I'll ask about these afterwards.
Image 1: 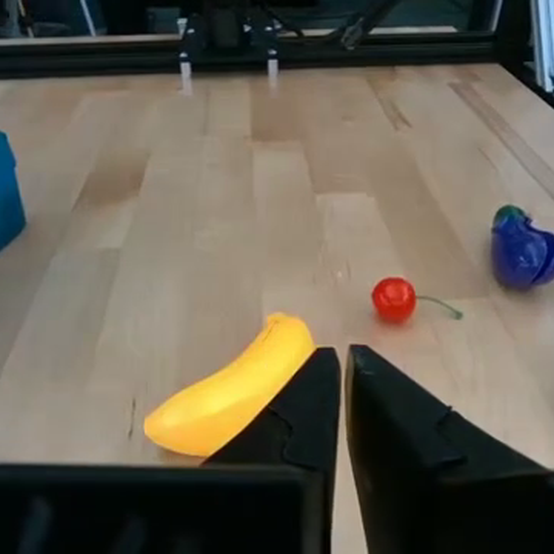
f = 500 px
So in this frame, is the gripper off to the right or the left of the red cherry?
Left.
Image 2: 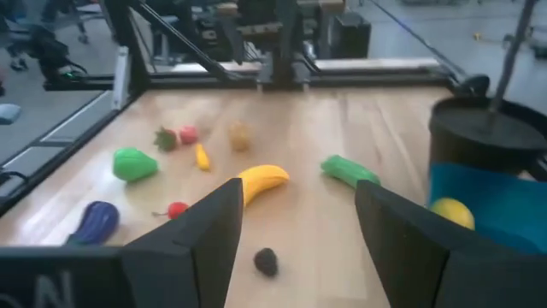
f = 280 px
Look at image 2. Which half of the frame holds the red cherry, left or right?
Left.
